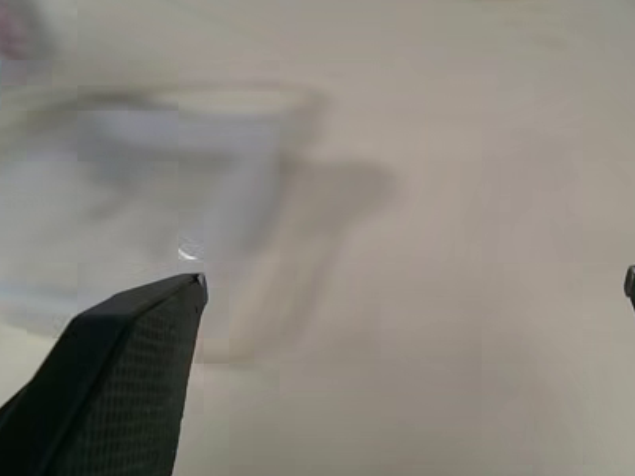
**Question:** Pick the farther one: point <76, 394> or point <300, 228>.
**Answer:** point <300, 228>

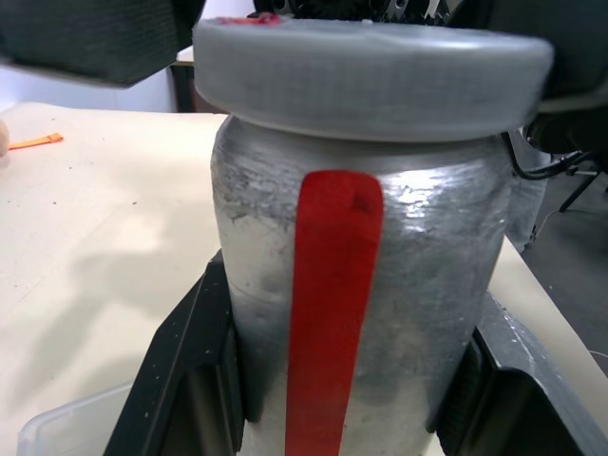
**Question:** Pick the farther one: point <96, 256> or the jar @ <362, 285>.
**Answer:** point <96, 256>

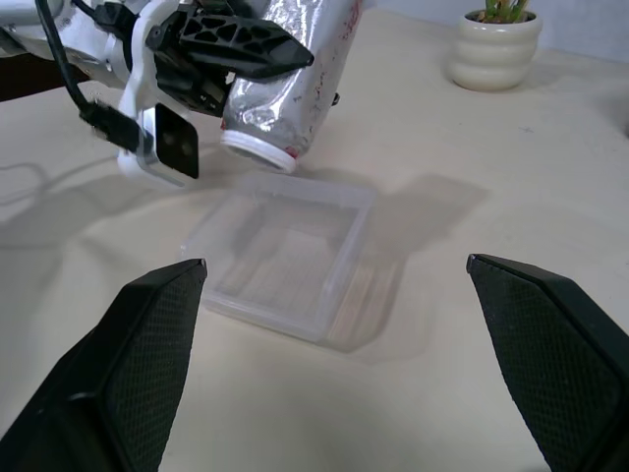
**Question:** Pick the farther one: point <181, 307> or point <270, 338>.
**Answer:** point <270, 338>

